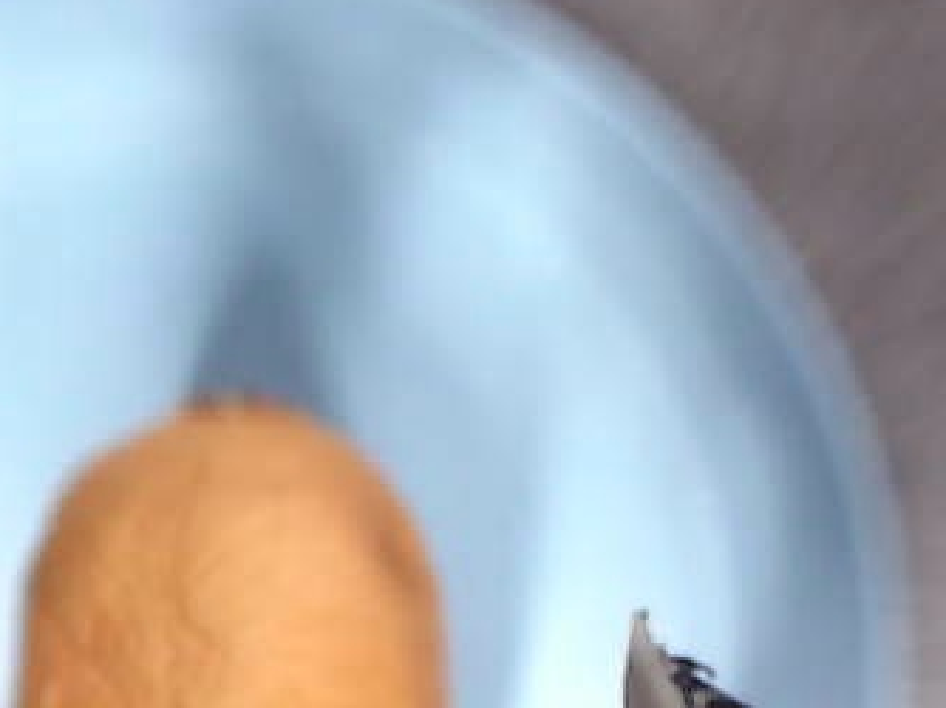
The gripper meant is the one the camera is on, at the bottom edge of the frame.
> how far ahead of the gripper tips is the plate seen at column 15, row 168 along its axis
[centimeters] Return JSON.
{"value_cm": 6.2}
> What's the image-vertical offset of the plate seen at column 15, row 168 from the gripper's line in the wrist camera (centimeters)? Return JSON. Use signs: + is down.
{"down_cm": -4.3}
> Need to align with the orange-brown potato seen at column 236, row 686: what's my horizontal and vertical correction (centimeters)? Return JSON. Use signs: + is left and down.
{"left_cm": 0.8, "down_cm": 0.1}
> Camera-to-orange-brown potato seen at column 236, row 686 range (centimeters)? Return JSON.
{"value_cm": 13.4}
